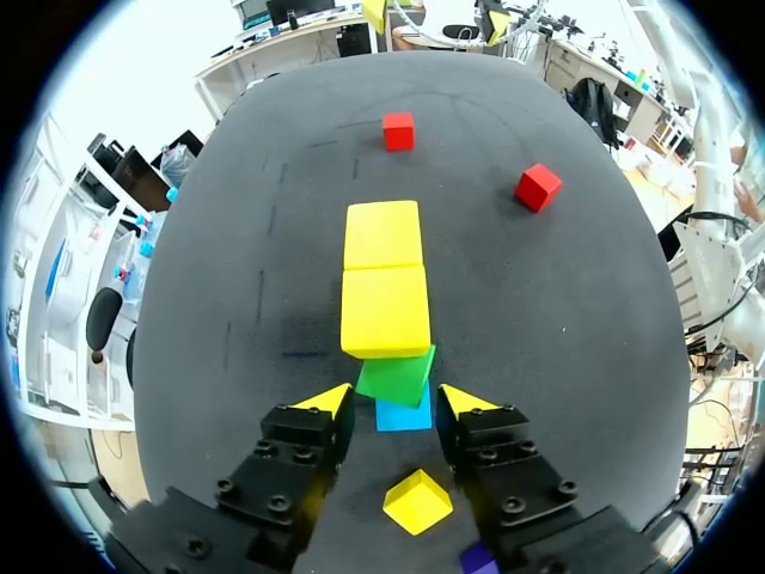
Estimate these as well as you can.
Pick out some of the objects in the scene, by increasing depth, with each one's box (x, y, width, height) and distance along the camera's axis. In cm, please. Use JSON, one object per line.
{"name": "yellow cube", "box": [341, 265, 89, 94], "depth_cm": 8.6}
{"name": "yellow cube", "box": [344, 201, 79, 69], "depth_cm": 9.8}
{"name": "green cube", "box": [356, 346, 79, 62], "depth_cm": 10.6}
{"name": "blue cube", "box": [375, 381, 58, 51], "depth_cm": 12.6}
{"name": "red cube", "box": [515, 164, 48, 48], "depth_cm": 17.9}
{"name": "red cube", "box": [382, 112, 33, 40], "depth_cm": 21.1}

